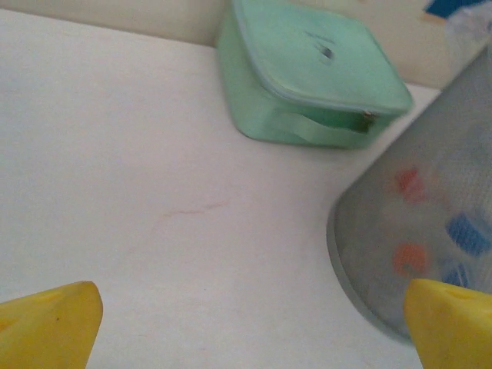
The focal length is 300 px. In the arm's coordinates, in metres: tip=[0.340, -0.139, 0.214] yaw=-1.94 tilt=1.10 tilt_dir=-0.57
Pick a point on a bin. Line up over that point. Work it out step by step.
Bin: at (430, 223)
Where the gripper would land: (163, 358)
Error right in the picture ≈ 0.201 m
Error up in the picture ≈ 0.098 m
Picture right, in the arm's axes = (cos(yaw), sin(yaw)) = (cos(-1.94), sin(-1.94)) = (-0.361, -0.933)
Picture up, in the arm's axes = (-sin(yaw), cos(yaw)) = (0.933, -0.361)
Move = error right × picture right + error up × picture up = 0.201 × (-0.361, -0.933) + 0.098 × (0.933, -0.361) = (0.019, -0.223) m
New position = tip + move = (0.340, -0.139) + (0.019, -0.223) = (0.359, -0.362) m
Length of the move = √(0.019² + (-0.223)²) = 0.224 m
Lined up to begin with (within 0.02 m)? 0.224 ≥ 0.02, so no
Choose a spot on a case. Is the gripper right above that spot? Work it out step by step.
Case: at (307, 85)
Where the gripper would land: (163, 358)
Error right in the picture ≈ 0.116 m
Error up in the picture ≈ 0.281 m
Picture right, in the arm's axes = (cos(yaw), sin(yaw)) = (cos(-1.94), sin(-1.94)) = (-0.361, -0.933)
Picture up, in the arm's axes = (-sin(yaw), cos(yaw)) = (0.933, -0.361)
Move = error right × picture right + error up × picture up = 0.116 × (-0.361, -0.933) + 0.281 × (0.933, -0.361) = (0.220, -0.210) m
New position = tip + move = (0.340, -0.139) + (0.220, -0.210) = (0.560, -0.349) m
Length of the move = √(0.220² + (-0.210)²) = 0.304 m
Lined up (within 0.02 m)? 0.304 ≥ 0.02, so no
